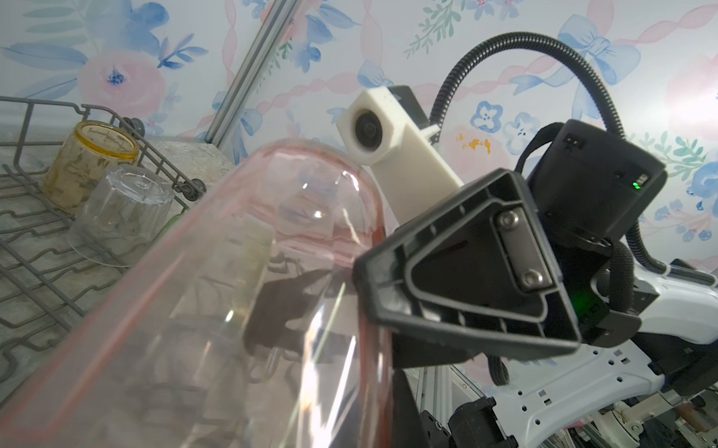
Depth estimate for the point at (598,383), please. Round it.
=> 35 cm
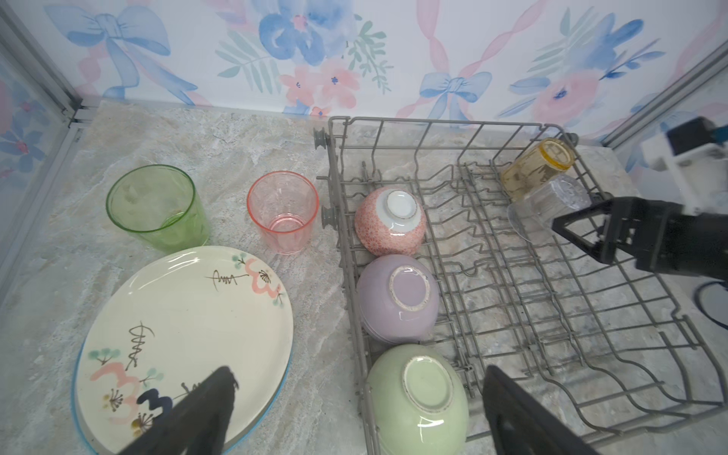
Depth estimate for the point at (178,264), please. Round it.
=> 30 cm
